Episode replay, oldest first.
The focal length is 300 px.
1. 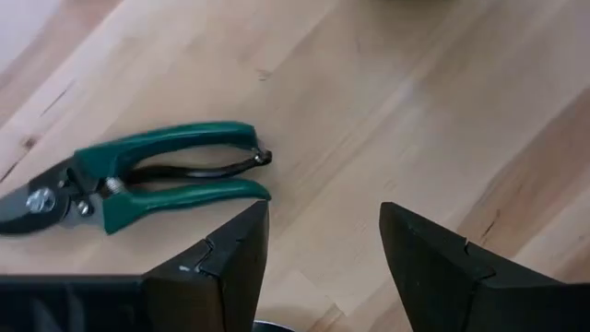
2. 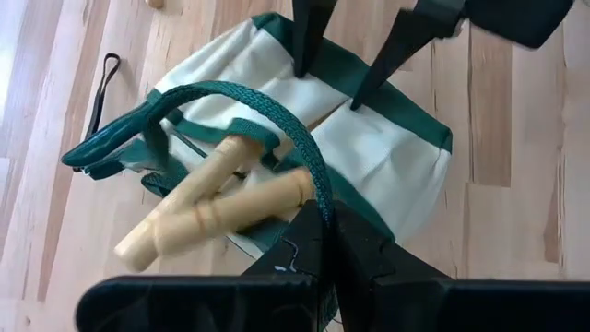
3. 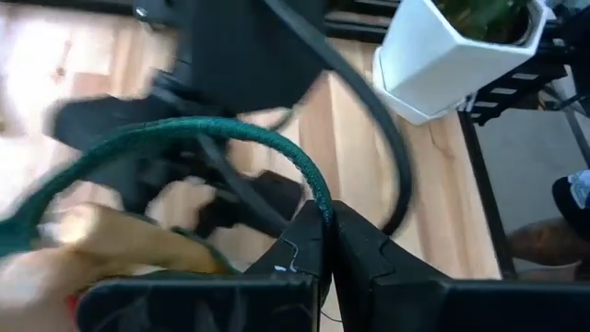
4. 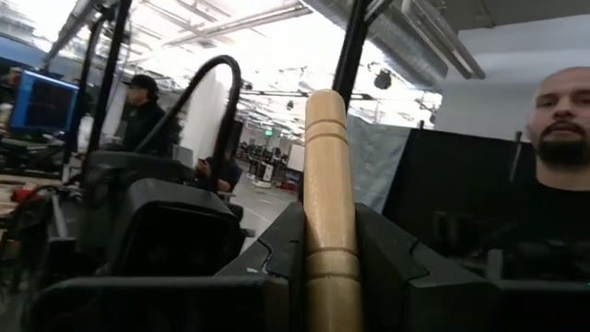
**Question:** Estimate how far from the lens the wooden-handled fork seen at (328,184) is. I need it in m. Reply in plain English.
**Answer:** From the lens, the wooden-handled fork seen at (328,184) is about 0.099 meters away.

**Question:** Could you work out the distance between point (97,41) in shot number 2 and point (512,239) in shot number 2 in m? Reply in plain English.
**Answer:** The 3D distance between point (97,41) in shot number 2 and point (512,239) in shot number 2 comes to 0.431 meters.

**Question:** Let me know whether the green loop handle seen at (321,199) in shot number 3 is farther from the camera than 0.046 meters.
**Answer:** Yes

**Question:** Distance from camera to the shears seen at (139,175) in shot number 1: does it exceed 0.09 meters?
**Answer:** Yes

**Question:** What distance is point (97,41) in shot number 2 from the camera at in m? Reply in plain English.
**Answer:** Looking through the camera, point (97,41) in shot number 2 is about 0.283 meters away.

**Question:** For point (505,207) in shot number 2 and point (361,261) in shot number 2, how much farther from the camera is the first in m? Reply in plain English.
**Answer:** The camera's distance to point (505,207) in shot number 2 is greater than its distance to point (361,261) in shot number 2 by 0.209 meters.

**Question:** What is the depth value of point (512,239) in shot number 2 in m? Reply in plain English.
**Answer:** Looking through the camera, point (512,239) in shot number 2 is about 0.270 meters away.

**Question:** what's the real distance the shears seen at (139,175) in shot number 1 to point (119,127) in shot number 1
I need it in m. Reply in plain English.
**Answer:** A straight line from the shears seen at (139,175) in shot number 1 to point (119,127) in shot number 1 would be 0.030 meters long.

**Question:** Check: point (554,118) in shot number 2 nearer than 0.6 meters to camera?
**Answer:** Yes

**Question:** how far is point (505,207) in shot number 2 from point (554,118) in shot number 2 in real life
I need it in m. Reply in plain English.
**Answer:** A straight line from point (554,118) in shot number 2 to point (505,207) in shot number 2 would be 0.104 meters long.

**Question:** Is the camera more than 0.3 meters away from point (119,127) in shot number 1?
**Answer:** No

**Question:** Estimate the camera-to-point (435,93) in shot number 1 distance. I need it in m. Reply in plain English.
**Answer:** The estimated depth of point (435,93) in shot number 1 from the camera is 0.173 meters.

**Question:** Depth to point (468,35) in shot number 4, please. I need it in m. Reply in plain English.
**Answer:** Seen from the camera, point (468,35) in shot number 4 lies at a depth of 3.349 meters.

